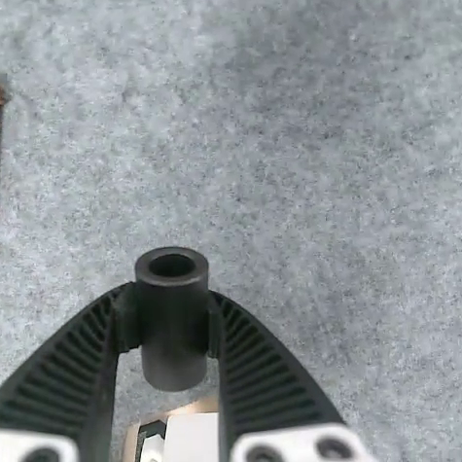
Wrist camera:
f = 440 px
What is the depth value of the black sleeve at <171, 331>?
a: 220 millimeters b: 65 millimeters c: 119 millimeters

c

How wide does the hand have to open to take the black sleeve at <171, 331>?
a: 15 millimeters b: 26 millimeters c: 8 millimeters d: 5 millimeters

b

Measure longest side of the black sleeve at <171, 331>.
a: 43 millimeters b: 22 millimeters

a

